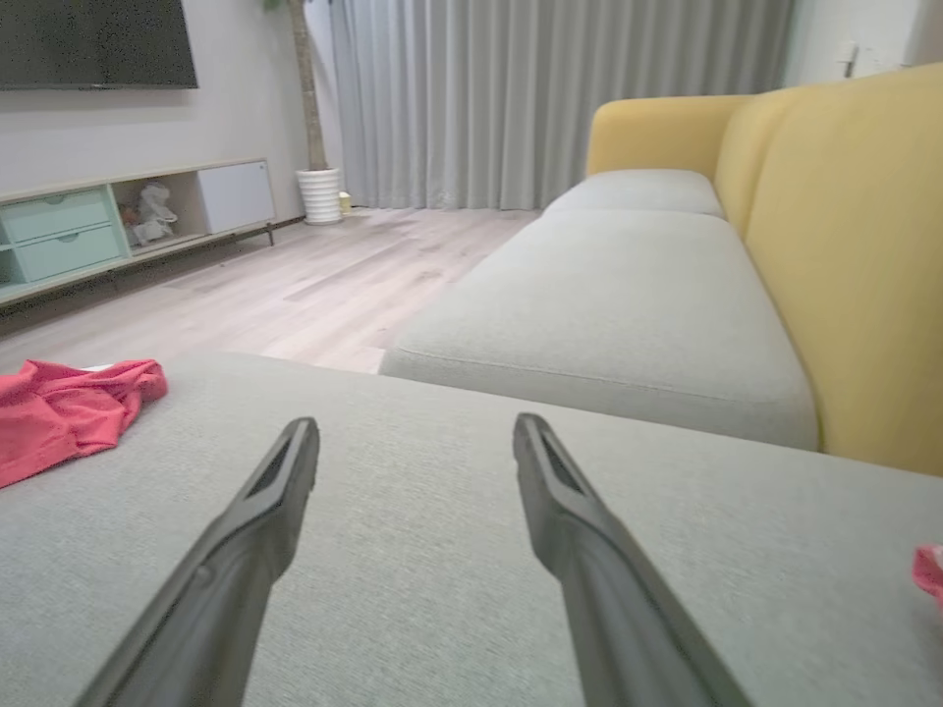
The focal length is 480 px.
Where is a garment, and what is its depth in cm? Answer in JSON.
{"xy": [43, 415], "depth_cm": 42.1}
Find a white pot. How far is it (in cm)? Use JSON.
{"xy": [318, 183], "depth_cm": 343.1}
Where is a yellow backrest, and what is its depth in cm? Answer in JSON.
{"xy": [891, 242], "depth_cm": 47.5}
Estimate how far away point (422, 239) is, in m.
2.910
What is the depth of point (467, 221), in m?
3.357
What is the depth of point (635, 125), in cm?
239.3
